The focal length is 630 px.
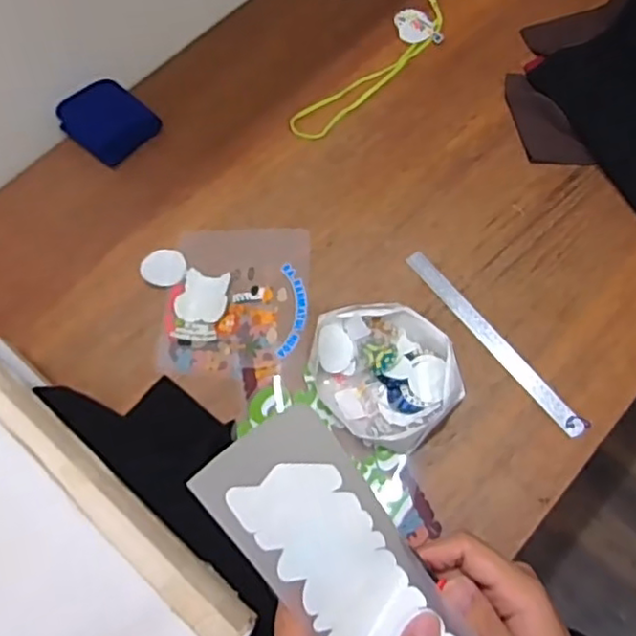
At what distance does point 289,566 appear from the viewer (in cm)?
28.9

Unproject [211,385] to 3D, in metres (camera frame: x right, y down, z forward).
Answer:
(-0.132, 0.091, 0.866)

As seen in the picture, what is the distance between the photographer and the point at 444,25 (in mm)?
1057

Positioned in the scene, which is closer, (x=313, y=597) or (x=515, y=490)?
(x=313, y=597)

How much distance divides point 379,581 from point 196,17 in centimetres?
107.4

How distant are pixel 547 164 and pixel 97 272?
2.209 feet

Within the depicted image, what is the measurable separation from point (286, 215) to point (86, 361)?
332 mm

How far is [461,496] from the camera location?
0.756m

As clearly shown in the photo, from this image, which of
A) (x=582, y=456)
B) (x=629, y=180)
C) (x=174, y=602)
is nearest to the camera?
(x=174, y=602)

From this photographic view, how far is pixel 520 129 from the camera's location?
947mm

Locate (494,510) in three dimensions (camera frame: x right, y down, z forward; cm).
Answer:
(21.8, 23.6, 74.5)

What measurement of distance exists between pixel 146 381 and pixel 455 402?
1.330ft

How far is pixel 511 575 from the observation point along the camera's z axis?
318 millimetres

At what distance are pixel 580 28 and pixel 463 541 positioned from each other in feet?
3.122

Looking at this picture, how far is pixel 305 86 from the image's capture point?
41.33 inches

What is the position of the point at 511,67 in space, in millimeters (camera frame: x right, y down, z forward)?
(321, -411, 1008)

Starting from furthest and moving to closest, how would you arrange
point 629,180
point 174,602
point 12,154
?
point 12,154, point 629,180, point 174,602

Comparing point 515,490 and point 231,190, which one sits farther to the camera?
point 231,190

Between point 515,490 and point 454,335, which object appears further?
point 454,335

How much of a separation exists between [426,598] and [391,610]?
0.018 m

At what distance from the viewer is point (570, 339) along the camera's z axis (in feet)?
2.662

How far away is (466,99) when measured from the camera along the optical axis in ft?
3.281

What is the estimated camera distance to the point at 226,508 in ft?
0.915
